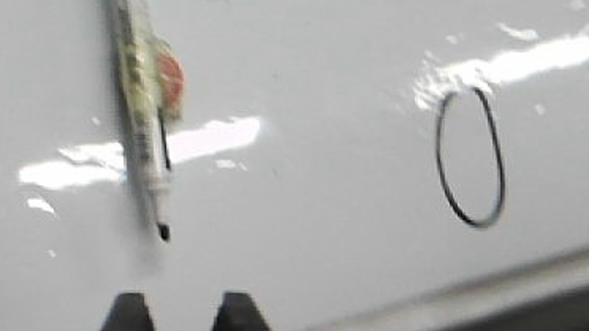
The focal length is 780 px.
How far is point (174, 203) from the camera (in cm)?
36.7
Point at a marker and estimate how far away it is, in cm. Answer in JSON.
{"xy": [136, 38], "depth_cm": 34.5}
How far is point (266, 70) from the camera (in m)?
0.383
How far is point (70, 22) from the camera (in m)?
0.362
